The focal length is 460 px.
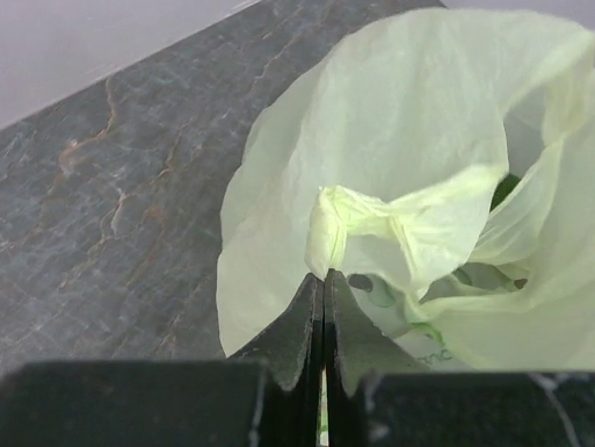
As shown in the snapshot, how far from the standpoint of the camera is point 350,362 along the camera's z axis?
0.078 metres

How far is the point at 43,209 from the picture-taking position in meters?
0.378

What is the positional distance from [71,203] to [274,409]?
0.389 meters

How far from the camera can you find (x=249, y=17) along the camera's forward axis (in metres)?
0.509

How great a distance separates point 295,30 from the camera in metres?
0.517

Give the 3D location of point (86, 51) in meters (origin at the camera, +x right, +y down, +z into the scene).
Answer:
(-0.182, -0.148, 0.405)

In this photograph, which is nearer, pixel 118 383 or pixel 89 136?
pixel 118 383

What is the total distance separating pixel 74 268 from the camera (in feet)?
1.199

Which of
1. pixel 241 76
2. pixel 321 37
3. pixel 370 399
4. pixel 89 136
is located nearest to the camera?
pixel 370 399

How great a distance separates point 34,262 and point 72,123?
130 mm

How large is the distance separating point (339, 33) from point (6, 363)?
1.492 feet

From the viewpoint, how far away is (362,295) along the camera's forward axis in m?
0.399

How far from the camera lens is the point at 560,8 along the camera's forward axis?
53.4 centimetres

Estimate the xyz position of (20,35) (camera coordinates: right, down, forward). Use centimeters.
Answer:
(-20.5, -14.0, 35.1)

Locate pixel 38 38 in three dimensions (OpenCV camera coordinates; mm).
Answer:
(-199, -142, 364)

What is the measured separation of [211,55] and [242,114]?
0.255 feet

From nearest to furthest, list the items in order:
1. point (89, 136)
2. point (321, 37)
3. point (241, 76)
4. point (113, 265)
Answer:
point (113, 265)
point (89, 136)
point (241, 76)
point (321, 37)

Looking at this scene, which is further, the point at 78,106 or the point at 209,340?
the point at 78,106

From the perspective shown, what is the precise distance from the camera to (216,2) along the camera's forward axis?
47.5 centimetres

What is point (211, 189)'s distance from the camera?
0.417 metres

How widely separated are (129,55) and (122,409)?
46.7cm

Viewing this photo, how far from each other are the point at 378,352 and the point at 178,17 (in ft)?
1.479
